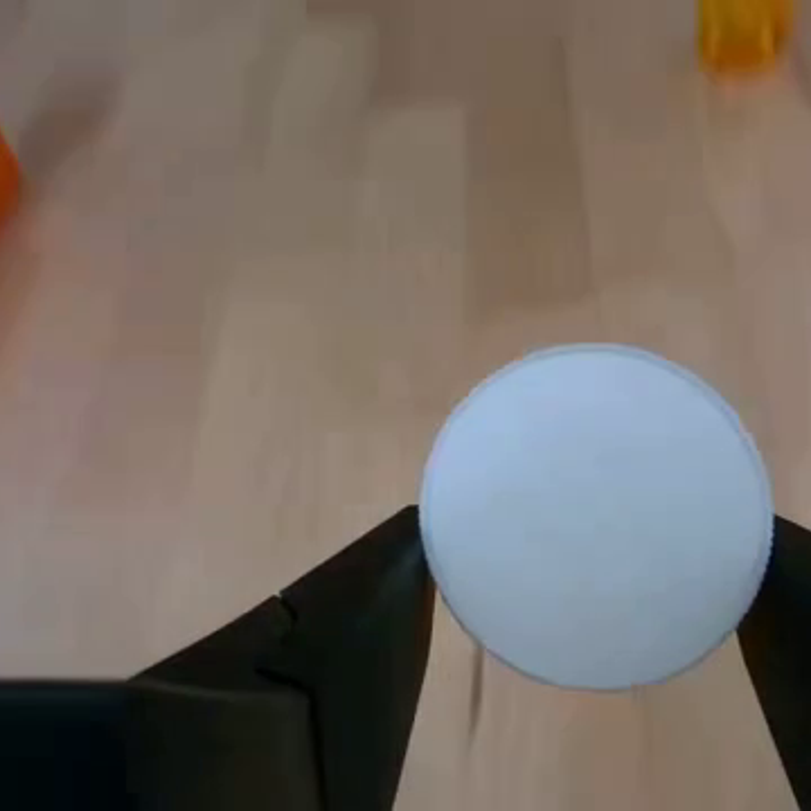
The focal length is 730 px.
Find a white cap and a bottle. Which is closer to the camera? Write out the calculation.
White cap: pixel (600, 487), depth ≈ 9.8 cm
Bottle: pixel (744, 34), depth ≈ 30.0 cm
Compare the depths: 9.8 < 30.0
Answer: white cap
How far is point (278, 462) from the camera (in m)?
0.239
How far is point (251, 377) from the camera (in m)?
0.260
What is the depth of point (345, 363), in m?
0.257
